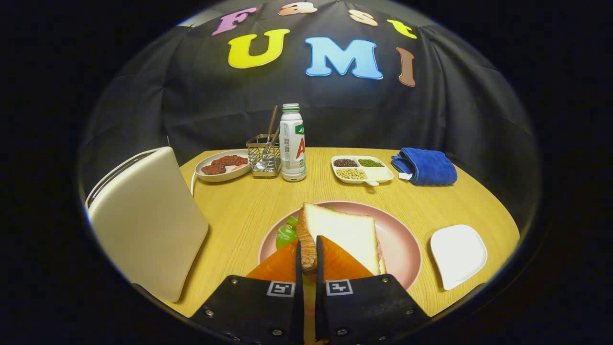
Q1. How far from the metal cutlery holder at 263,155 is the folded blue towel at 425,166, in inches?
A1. Roughly 17.1 inches

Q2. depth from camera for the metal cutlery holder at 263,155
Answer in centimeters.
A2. Roughly 38.5 centimeters

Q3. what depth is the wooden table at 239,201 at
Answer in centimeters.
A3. Roughly 31.1 centimeters

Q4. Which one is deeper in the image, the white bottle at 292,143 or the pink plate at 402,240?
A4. The white bottle

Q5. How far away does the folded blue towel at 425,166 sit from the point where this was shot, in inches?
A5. Roughly 13.6 inches

